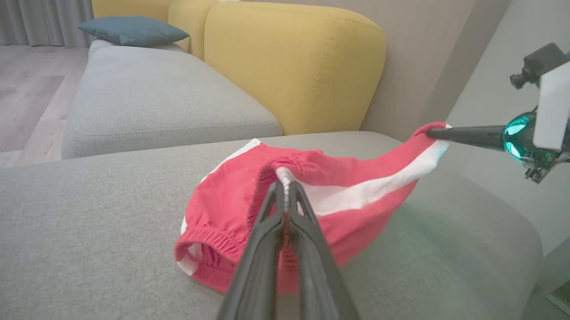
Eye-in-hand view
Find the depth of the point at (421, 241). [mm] Around 303 mm
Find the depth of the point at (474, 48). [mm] Around 646 mm
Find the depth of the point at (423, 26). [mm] Around 645 mm
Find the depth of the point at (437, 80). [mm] Around 646 mm
